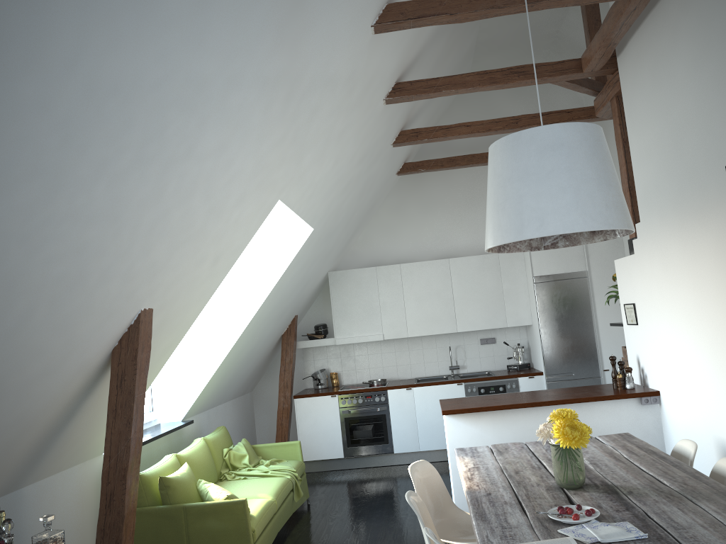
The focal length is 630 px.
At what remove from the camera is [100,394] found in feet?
12.0

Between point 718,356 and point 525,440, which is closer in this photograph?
point 718,356

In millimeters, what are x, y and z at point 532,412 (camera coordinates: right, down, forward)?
(1338, 1113, 4974)

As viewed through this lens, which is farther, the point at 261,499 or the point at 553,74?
the point at 553,74

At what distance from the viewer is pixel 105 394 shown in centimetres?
373

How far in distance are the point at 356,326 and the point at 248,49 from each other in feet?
17.2

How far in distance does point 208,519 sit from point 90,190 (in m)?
2.60

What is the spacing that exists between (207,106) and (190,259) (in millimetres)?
1144

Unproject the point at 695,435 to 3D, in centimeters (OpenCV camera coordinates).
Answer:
(226, 111, 427)

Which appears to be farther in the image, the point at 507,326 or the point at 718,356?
the point at 507,326

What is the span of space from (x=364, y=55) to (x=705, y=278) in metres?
2.58

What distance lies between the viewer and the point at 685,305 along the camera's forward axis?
420cm

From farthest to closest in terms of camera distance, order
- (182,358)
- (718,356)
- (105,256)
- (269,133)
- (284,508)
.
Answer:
(182,358)
(284,508)
(718,356)
(269,133)
(105,256)

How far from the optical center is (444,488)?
3.85 metres

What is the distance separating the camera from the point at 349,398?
7385mm

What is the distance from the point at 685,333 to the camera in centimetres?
426

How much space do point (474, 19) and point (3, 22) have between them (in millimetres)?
3022

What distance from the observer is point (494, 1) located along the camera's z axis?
3.84 meters

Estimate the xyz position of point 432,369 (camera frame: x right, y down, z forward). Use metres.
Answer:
(0.89, 1.25, 8.05)

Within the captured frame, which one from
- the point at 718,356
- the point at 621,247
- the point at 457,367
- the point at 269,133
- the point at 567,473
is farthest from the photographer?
the point at 457,367

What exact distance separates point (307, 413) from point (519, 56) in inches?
200

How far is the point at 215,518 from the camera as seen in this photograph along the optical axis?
4.10m

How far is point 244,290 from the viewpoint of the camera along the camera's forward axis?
5.83 m
